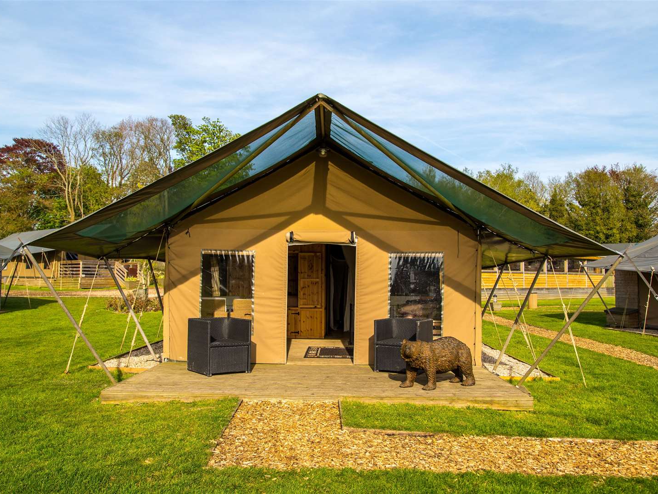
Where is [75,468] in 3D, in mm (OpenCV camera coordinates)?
(-1906, 1665, 3600)

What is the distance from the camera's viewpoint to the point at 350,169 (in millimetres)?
7198

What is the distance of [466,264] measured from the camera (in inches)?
282

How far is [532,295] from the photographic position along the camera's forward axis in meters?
21.4

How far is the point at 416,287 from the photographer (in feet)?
23.7

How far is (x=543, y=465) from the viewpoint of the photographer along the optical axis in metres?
3.94

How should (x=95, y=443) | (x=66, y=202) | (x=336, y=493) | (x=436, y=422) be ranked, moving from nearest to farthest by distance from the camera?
(x=336, y=493), (x=95, y=443), (x=436, y=422), (x=66, y=202)

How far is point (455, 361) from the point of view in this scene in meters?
5.88

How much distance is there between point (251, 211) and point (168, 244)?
1346 millimetres

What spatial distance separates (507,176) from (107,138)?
28773 mm

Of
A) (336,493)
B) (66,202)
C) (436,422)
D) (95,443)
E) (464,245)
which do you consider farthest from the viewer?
(66,202)

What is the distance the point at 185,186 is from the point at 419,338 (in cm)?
361

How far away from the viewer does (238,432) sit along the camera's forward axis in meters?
4.52

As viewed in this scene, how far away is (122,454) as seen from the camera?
3.89 meters

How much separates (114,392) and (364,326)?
3448 mm

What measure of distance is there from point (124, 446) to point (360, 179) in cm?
467

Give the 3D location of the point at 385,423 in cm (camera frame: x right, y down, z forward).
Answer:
(56, 174, 478)

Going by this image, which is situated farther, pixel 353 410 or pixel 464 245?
pixel 464 245

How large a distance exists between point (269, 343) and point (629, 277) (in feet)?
44.6

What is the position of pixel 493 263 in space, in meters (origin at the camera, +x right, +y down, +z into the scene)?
(3.18, 0.32, 9.38)

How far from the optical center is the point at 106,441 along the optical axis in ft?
13.8

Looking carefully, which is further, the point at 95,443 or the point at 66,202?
the point at 66,202
